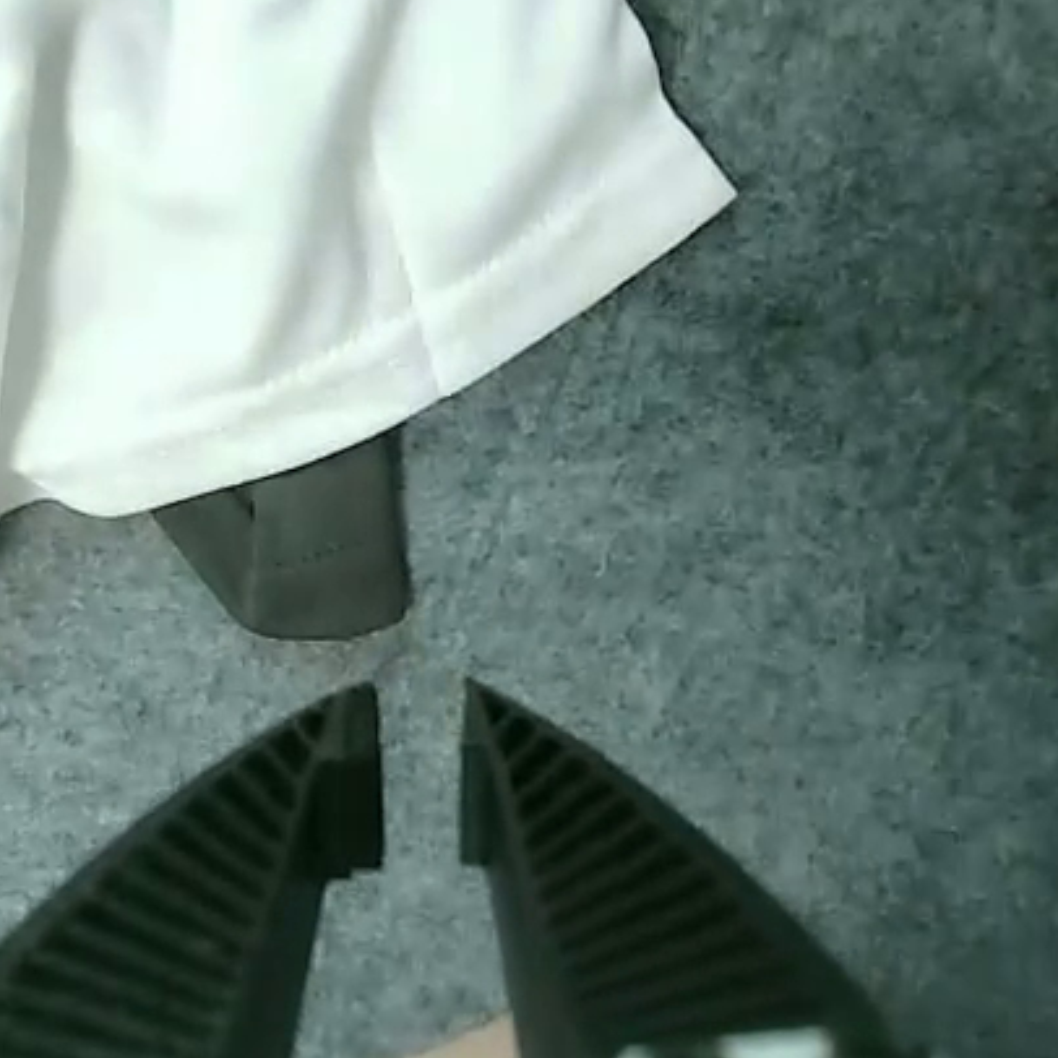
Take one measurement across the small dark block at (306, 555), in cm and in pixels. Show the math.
Real size: about 3.5 cm
Endpoints: (279, 475), (336, 640)
Apparent size = sqrt((336 - 279)^2 + (640 - 475)^2) = 175 px
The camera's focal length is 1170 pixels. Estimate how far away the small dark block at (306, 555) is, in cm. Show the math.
Depth = focal length * real size / apparent size = 1170 * 3.5 / 175 = 23.4 cm
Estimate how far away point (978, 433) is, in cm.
22.6
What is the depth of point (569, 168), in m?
0.20
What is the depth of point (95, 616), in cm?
24.1
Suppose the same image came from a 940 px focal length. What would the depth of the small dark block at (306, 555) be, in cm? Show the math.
Depth = focal length * real size / apparent size = 940 * 3.5 / 175 = 18.8 cm
